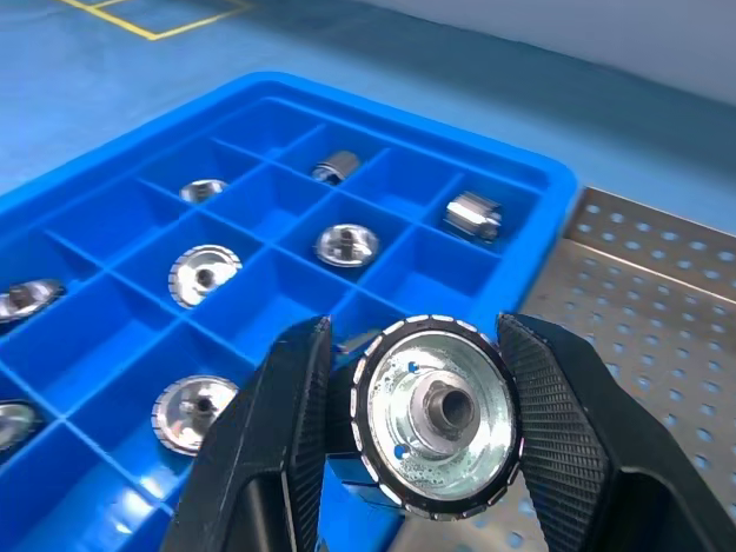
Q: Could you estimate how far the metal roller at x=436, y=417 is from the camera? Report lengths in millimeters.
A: Roughly 83 mm
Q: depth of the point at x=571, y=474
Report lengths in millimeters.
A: Roughly 69 mm
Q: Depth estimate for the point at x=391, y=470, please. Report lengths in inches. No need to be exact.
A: Roughly 3 in
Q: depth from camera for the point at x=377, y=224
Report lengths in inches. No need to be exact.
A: Roughly 10 in
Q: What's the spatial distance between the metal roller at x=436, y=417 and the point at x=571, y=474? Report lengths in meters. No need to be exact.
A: Roughly 0.02 m
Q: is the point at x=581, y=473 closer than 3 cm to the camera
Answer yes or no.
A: No
